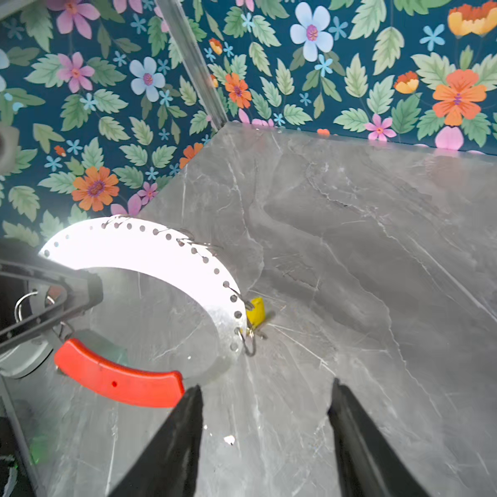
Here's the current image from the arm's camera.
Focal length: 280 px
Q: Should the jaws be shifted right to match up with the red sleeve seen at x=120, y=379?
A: No.
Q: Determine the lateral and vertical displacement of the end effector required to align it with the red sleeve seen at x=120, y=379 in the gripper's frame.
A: Left by 7.9 centimeters, down by 4.8 centimeters.
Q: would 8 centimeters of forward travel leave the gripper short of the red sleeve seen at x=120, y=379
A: No.
